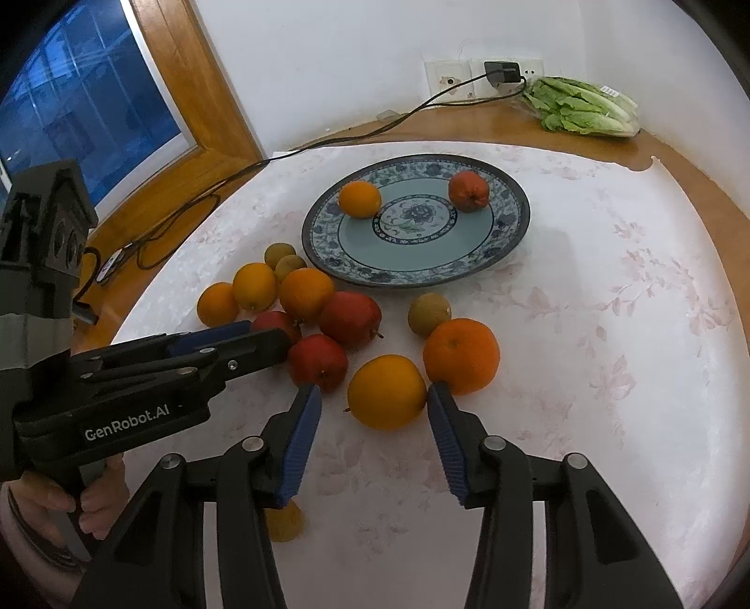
- Toward which side of the frame must the orange at (462,350) be moved to get to the white flowered cloth at (610,311)? Pick left or right.
[A] left
[B] right
- B
- On the image's horizontal axis, does the blue patterned plate at (417,241) fall left or right of the white flowered cloth at (610,311)?
[A] left
[B] right
- A
- If the orange at (462,350) is your reference, is the blue patterned plate at (417,241) up or down in this image?
[A] up
[B] down
- A
- From where the camera sits, is the white flowered cloth at (610,311) closer or farther than the blue patterned plate at (417,241)?
[A] closer
[B] farther
- A
